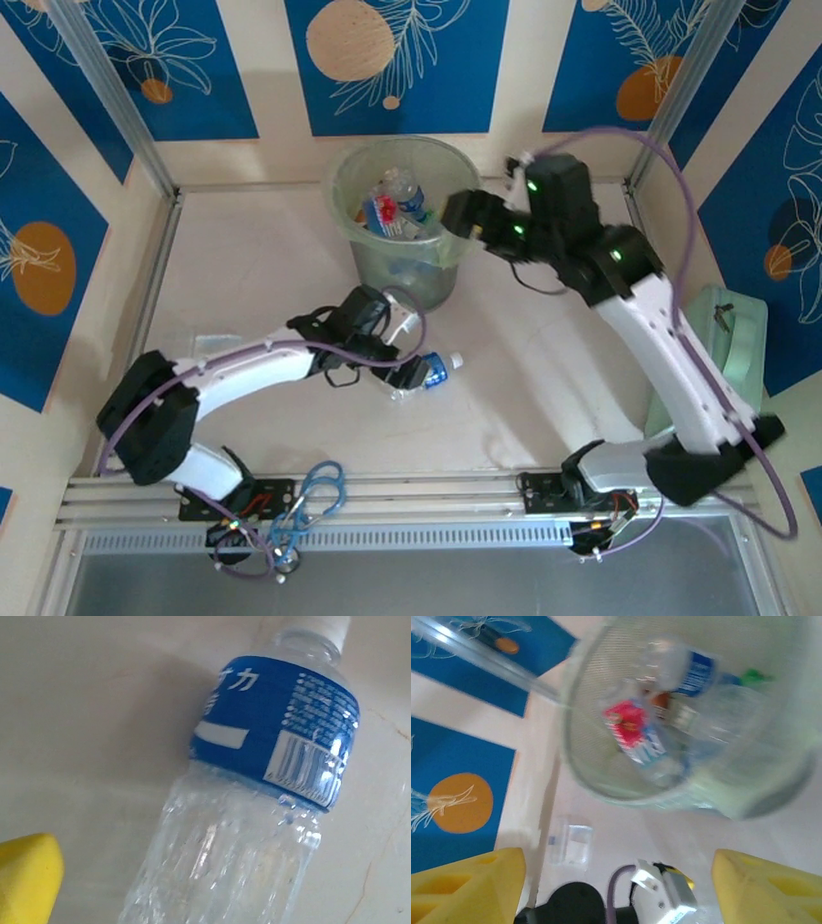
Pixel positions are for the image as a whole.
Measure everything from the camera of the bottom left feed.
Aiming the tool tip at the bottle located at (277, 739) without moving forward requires 1.3 centimetres to the right and 1.2 centimetres up.
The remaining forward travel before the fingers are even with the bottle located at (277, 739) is 3.9 centimetres.
